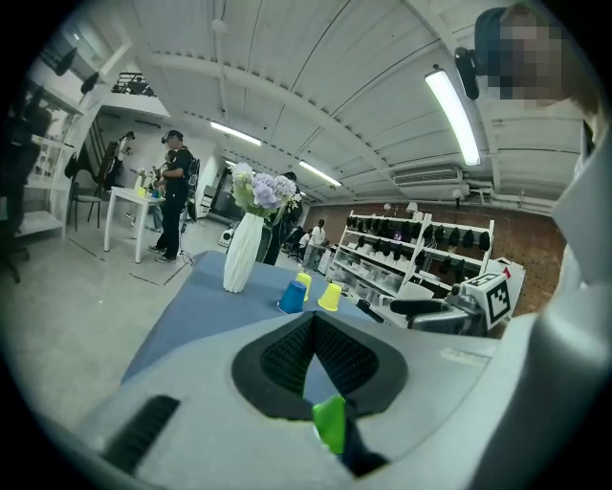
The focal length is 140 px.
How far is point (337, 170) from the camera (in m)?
3.781
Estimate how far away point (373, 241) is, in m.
2.964
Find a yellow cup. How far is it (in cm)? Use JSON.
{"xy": [328, 301], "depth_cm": 46.5}
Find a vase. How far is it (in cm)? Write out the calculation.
Position in the image: (241, 257)
Endpoints: (228, 248), (256, 257)
Size in the image = sqrt((256 - 228)^2 + (257 - 248)^2) = 29 px
Actual size: about 7.2 cm
Depth = focal length * actual size / size in the image = 140 * 7.2 / 29 = 34.8 cm
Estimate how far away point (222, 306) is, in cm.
27.5
